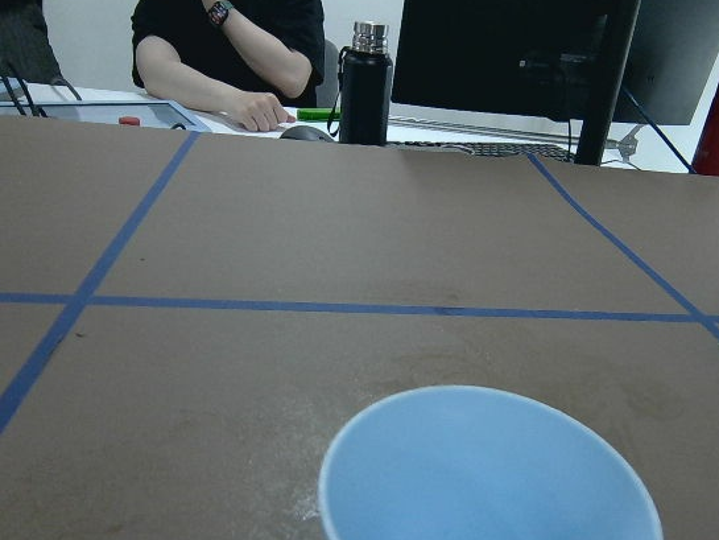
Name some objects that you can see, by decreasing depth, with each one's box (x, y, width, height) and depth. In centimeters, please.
green marker: [297, 108, 43, 13]; 124.7 cm
black wristwatch: [207, 0, 27, 29]; 124.5 cm
black thermos bottle: [339, 21, 54, 124]; 82.9 cm

